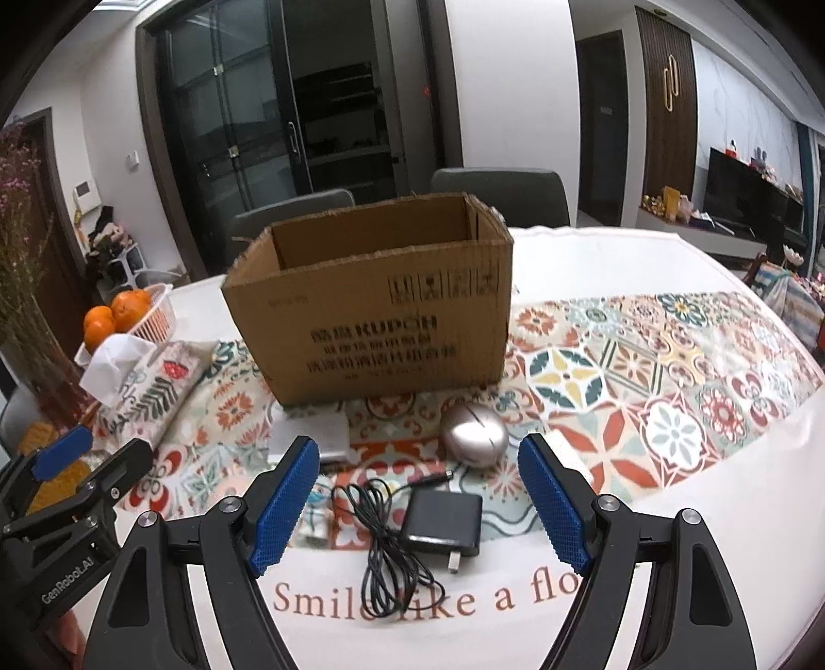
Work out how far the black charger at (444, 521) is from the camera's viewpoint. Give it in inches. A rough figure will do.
7 in
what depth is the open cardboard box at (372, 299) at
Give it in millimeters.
229 mm
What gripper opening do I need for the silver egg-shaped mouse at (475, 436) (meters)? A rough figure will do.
0.05 m
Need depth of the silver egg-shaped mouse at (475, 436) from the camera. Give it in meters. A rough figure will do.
0.23 m
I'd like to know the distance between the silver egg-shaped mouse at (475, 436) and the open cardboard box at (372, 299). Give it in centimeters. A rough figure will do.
13 cm
